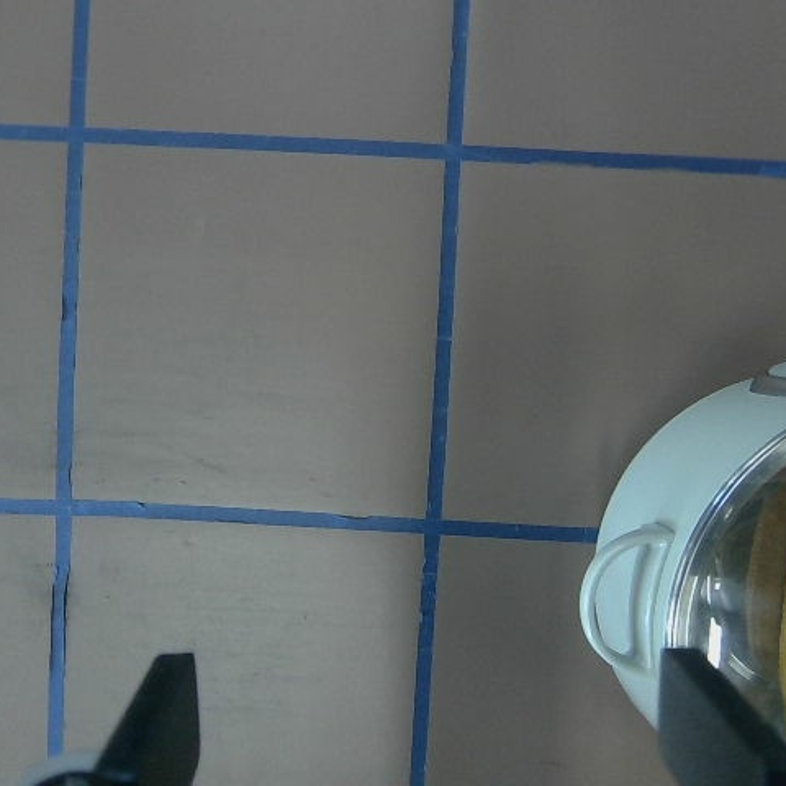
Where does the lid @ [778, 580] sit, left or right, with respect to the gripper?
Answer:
Easy: right.
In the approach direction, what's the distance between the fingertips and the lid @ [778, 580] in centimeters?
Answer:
It's 28.0 cm.
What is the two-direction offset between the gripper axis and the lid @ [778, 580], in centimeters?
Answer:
The gripper should go 23.4 cm to the right and 8.2 cm down.
